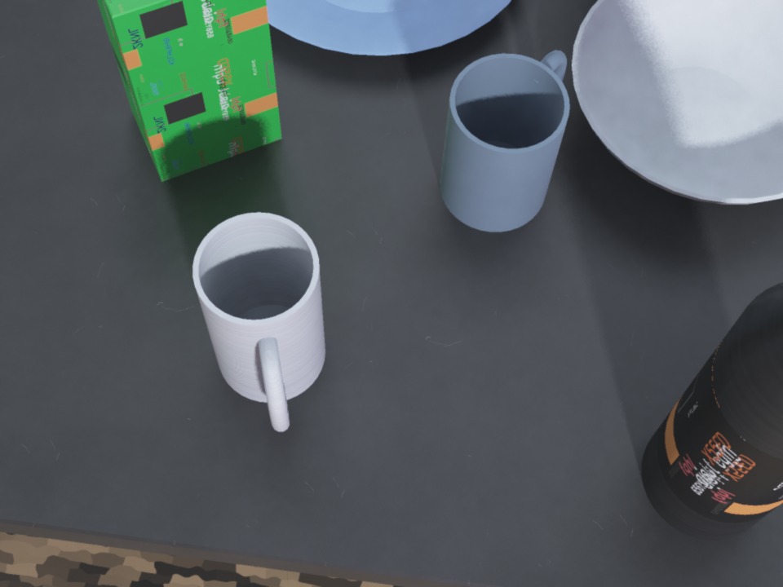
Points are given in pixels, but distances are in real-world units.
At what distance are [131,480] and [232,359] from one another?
0.100 meters

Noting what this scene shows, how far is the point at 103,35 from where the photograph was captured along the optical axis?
0.799 metres

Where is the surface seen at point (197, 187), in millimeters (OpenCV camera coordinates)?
(-127, -70, 748)

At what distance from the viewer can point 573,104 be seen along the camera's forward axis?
783 mm

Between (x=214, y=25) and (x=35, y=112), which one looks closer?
(x=214, y=25)

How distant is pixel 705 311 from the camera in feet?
2.358

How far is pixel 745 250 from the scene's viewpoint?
73.8 centimetres

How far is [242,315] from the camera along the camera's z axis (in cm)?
70.5

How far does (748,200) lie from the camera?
697 millimetres

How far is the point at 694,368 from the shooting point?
701 millimetres

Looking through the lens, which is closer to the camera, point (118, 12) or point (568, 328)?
point (118, 12)

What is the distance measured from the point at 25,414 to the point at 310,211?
0.217 meters

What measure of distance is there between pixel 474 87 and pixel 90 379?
0.961 feet

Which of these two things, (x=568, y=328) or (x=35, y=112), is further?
(x=35, y=112)

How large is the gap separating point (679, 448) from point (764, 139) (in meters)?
0.273

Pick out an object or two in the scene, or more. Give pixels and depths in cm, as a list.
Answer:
- bowl (687, 93): 78.5 cm

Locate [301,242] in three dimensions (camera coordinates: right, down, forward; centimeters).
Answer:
(-4.8, -2.7, 61.3)

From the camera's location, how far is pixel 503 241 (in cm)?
73.6
